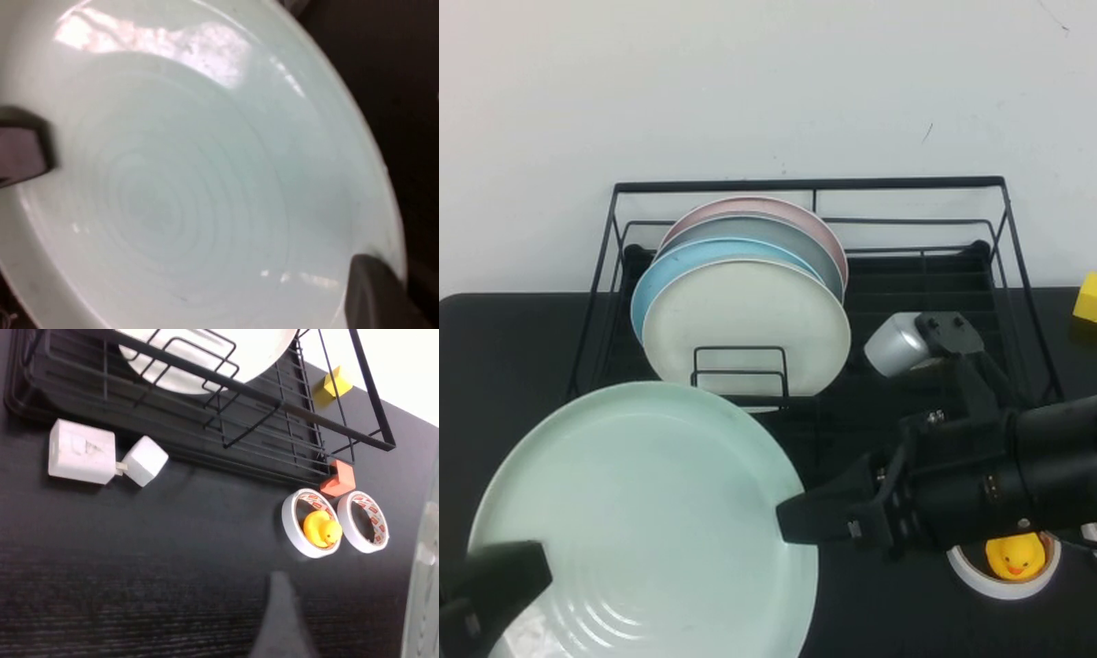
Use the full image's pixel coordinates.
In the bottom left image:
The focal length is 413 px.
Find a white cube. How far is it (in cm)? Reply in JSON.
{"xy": [145, 461], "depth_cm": 42.9}
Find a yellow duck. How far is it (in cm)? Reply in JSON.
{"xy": [322, 528], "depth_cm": 54.5}
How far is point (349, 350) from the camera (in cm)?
79.5
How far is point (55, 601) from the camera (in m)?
0.343
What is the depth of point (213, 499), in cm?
49.2
